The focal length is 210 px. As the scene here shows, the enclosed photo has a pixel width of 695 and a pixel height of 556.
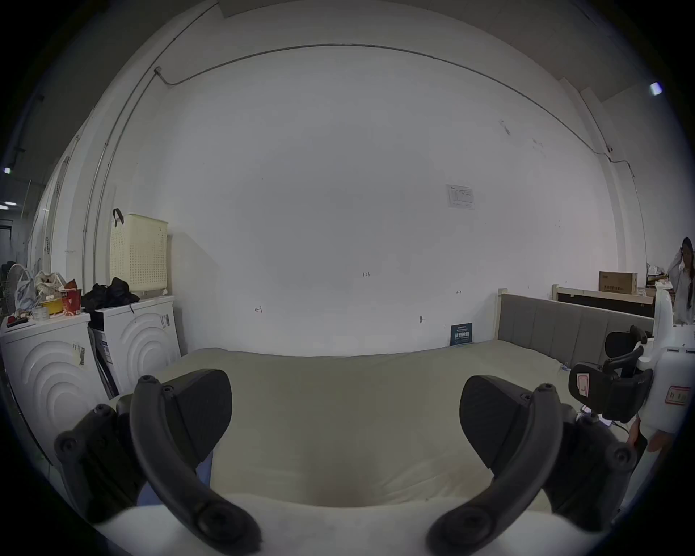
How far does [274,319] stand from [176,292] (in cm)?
78.1

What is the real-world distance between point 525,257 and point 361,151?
4.821 ft

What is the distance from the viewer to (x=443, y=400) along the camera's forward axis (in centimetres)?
62.1

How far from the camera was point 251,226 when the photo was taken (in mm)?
1124

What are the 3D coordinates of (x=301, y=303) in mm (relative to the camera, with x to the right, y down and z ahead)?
(-268, 144, 1156)

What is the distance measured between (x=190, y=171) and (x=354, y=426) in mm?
1800

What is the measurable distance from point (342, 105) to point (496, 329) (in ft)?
6.289

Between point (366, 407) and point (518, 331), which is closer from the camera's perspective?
point (366, 407)

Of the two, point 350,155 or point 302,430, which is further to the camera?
point 350,155

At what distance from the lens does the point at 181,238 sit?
1101 mm

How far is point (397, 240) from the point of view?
1.171 metres

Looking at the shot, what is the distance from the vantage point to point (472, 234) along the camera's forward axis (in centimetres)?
119.7

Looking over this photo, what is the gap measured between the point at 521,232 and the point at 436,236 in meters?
0.836

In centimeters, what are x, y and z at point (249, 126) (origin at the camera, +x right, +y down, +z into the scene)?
(-69.4, -107.9, 108.3)

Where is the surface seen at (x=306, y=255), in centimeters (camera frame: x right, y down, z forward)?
(-23.6, -13.2, 114.7)

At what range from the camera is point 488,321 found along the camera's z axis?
4.015ft

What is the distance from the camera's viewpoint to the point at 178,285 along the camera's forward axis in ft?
3.650

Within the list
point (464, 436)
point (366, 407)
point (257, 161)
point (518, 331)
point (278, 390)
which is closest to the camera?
point (464, 436)

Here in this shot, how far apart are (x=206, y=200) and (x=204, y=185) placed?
0.422 feet

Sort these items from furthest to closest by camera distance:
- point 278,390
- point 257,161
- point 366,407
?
point 257,161 → point 278,390 → point 366,407

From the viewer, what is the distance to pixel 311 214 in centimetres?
113.8

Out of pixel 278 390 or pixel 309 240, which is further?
pixel 309 240

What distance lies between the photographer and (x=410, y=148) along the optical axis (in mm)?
1151
